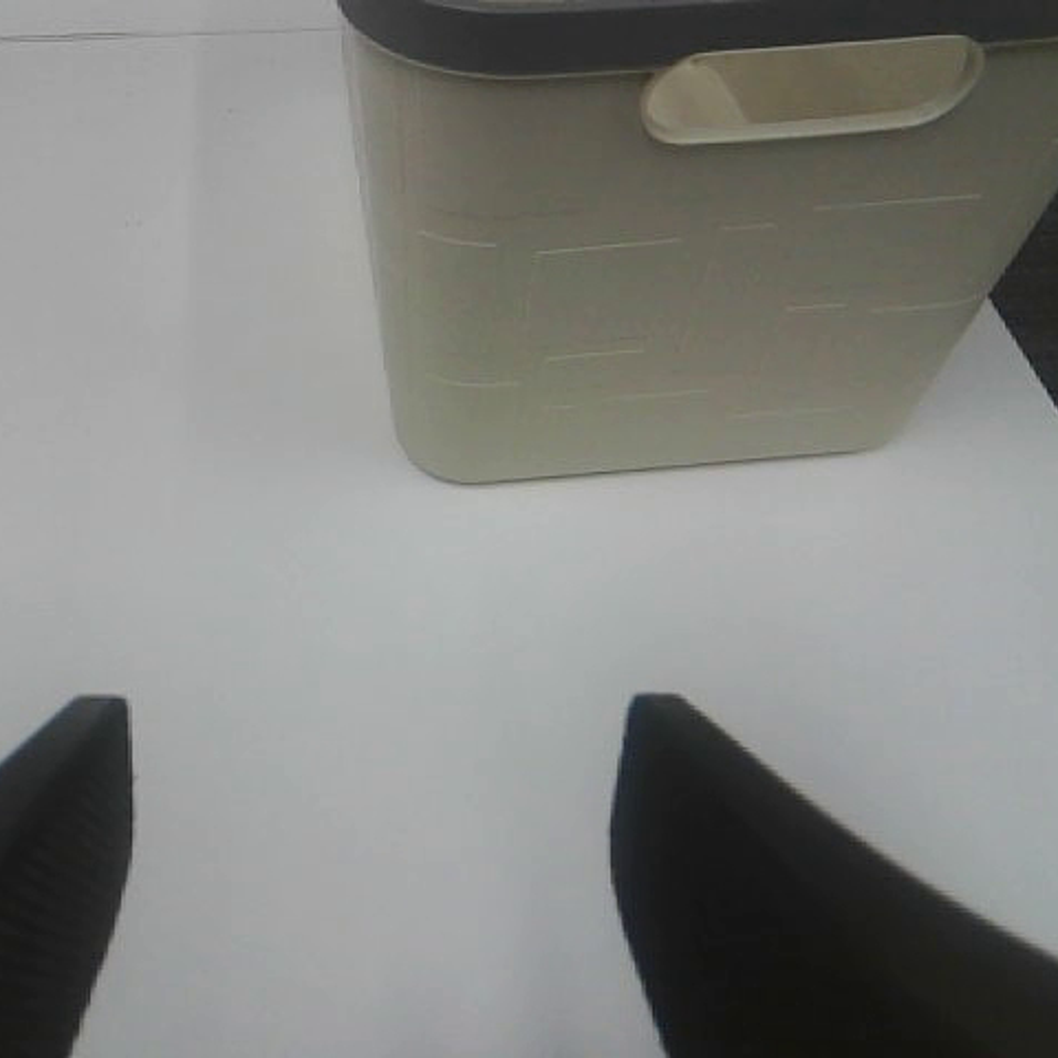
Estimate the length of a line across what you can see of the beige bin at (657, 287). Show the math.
Actual size ≈ 22.0 cm
Edges: (369, 242), (1023, 242)
Size in pixels = 1023 - 369 = 654 px
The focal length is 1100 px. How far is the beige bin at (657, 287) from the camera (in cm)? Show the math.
Depth = focal length × actual size / size in pixels = 1100 × 22.0 / 654 = 37.0 cm
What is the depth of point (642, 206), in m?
0.342
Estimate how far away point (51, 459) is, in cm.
47.8
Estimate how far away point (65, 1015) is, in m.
0.099
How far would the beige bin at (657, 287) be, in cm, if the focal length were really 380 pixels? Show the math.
Depth = focal length × actual size / size in pixels = 380 × 22.0 / 654 = 12.8 cm
